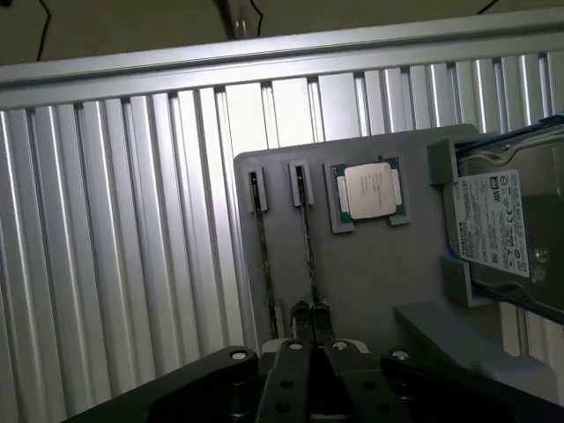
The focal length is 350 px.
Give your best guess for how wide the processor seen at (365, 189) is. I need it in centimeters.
5.1 cm
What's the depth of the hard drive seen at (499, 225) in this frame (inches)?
8.4 in
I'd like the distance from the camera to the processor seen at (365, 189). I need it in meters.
0.274 m
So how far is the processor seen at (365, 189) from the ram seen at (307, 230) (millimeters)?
56 mm
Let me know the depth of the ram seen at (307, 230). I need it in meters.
0.271 m
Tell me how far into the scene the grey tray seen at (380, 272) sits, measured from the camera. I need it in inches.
11.4 in
